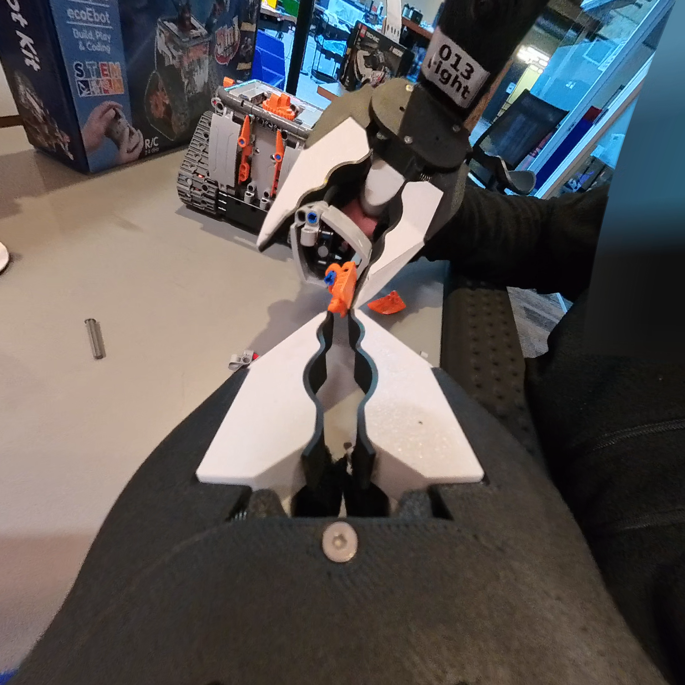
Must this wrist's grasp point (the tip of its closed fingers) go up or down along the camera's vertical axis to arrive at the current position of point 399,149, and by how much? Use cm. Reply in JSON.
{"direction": "up", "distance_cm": 11.0}

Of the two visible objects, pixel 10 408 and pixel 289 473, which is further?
pixel 10 408

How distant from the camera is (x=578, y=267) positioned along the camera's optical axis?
341mm

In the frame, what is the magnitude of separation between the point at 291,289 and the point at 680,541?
0.316 m

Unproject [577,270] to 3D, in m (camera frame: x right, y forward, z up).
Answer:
(0.282, 0.344, 0.086)

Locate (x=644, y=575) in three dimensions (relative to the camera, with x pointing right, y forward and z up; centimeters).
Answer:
(16.8, 16.0, -13.0)

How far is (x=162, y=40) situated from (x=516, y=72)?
596.9 centimetres

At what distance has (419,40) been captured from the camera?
213.0 cm

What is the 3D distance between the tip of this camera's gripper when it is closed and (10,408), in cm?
18.5

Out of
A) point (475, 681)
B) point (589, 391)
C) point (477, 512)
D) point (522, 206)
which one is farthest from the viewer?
point (522, 206)

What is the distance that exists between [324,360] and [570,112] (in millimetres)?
5456

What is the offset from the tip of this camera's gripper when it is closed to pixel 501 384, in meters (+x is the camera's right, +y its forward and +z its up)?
(0.153, 0.126, -0.056)

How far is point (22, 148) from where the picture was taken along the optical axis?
280mm

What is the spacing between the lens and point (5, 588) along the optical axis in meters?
0.117

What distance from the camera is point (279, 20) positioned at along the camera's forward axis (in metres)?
2.844

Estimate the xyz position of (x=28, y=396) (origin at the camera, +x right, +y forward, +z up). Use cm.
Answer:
(-17.4, 15.9, -3.0)

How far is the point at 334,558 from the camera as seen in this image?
1.94 inches

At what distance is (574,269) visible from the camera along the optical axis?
13.59 inches

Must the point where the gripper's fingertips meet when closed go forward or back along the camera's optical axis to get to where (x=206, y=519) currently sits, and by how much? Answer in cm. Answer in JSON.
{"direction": "back", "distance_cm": 9.6}

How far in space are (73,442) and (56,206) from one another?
0.735 feet

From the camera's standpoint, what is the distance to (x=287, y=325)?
259mm

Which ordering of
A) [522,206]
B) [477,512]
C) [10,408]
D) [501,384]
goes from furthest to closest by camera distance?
[522,206] > [501,384] > [10,408] > [477,512]

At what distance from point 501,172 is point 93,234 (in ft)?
2.289

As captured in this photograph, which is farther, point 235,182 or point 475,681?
point 235,182

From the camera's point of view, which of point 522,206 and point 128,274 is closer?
point 128,274

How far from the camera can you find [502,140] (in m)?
2.027

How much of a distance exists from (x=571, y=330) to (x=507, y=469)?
11.21 inches
